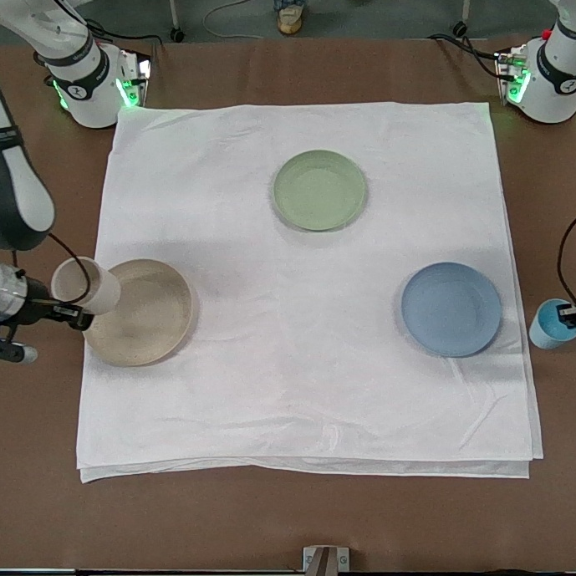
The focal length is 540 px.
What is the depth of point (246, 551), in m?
0.973
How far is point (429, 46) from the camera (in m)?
1.363
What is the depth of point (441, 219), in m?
1.186
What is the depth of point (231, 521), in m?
0.992
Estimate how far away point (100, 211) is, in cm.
120.8
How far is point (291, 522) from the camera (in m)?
0.985
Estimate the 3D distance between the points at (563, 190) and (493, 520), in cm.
72.2
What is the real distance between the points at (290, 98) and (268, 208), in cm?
30.8
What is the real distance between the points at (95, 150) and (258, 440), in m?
0.790
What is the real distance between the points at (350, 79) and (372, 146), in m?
0.204
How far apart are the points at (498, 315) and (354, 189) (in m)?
0.415
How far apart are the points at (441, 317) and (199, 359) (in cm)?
49.9
